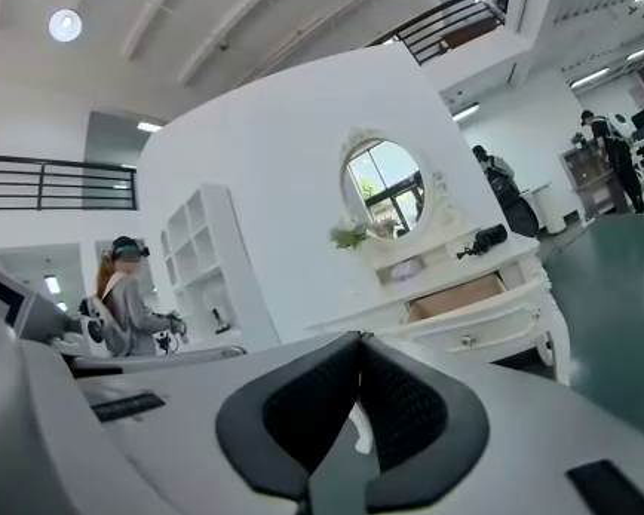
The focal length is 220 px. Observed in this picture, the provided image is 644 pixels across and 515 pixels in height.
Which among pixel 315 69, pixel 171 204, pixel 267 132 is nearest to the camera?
pixel 315 69

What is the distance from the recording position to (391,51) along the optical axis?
37.84 inches

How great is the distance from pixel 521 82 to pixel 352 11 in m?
3.94

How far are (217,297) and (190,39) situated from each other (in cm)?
520.0

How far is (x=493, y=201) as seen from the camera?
859mm

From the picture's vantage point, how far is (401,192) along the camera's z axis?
1.09 m

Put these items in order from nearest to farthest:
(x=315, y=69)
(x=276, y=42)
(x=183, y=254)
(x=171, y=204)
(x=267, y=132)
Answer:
(x=315, y=69) → (x=267, y=132) → (x=183, y=254) → (x=171, y=204) → (x=276, y=42)

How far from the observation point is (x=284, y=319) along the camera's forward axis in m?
1.69

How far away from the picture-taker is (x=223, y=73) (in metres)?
4.13

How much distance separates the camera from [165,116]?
4472mm

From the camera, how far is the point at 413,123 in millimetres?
981

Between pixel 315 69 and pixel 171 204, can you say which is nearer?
pixel 315 69

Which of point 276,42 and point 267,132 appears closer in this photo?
point 267,132

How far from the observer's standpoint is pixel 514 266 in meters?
0.56

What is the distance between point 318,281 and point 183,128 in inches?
91.05

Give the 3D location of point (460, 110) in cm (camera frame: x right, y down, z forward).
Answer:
(220.5, -235.4, 268.7)

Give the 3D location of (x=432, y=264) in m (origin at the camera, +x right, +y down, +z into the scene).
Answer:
(0.508, 0.046, 0.964)

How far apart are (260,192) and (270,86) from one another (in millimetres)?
844

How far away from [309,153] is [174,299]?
6.329ft

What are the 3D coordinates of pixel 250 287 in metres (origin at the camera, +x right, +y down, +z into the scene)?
(-0.542, 0.228, 1.711)

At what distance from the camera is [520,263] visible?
21.44 inches

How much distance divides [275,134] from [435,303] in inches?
58.56

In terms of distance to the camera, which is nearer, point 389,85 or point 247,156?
point 389,85
